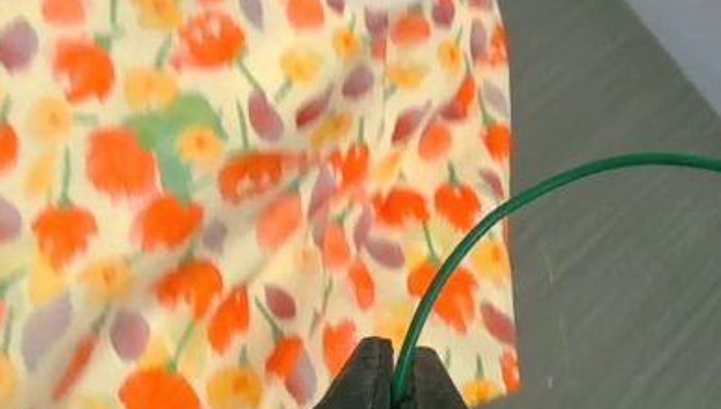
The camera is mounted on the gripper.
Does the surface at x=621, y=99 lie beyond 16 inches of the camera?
Yep.
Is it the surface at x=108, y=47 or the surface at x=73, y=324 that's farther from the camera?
The surface at x=108, y=47.
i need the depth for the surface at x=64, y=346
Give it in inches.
14.7 inches.
